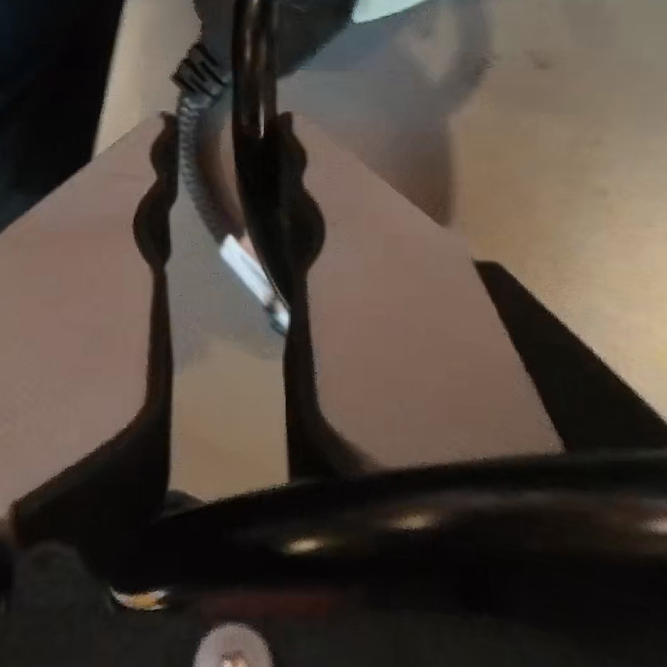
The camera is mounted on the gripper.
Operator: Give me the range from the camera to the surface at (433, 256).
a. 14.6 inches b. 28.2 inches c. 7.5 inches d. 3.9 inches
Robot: d. 3.9 inches
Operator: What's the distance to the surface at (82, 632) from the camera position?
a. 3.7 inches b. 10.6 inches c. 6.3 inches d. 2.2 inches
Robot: d. 2.2 inches
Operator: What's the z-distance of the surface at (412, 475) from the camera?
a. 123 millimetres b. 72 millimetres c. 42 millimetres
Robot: b. 72 millimetres
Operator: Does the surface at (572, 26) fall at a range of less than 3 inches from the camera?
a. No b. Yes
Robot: a. No
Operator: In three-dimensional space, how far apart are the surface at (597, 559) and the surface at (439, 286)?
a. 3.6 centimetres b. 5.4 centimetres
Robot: a. 3.6 centimetres
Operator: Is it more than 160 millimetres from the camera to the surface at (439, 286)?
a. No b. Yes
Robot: a. No
